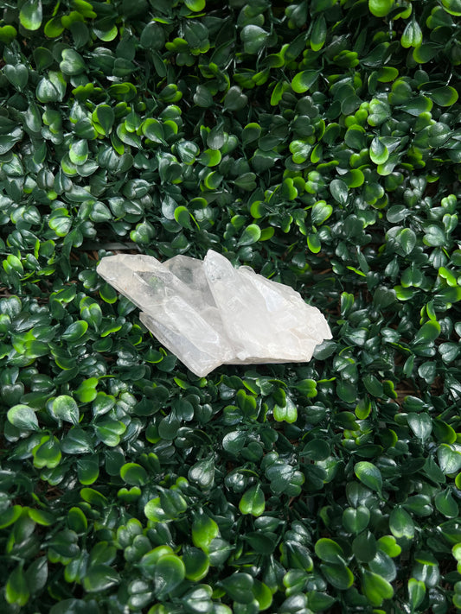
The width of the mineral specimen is 5.7cm.
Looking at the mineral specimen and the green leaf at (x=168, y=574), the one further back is the mineral specimen.
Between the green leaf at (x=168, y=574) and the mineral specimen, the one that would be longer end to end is the mineral specimen.
